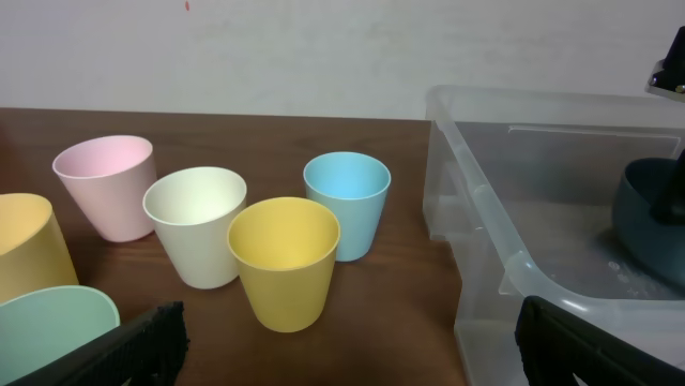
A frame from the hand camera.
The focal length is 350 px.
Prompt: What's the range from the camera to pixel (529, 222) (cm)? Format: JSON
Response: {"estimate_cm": 38.9}

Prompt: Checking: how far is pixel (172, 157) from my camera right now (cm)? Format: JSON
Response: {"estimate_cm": 47.4}

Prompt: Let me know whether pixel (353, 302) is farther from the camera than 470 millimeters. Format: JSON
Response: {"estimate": false}

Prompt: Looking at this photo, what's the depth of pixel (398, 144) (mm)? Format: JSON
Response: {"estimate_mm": 538}

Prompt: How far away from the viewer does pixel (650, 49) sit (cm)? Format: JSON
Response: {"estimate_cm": 55.5}

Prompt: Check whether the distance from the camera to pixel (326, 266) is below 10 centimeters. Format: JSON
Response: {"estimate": false}

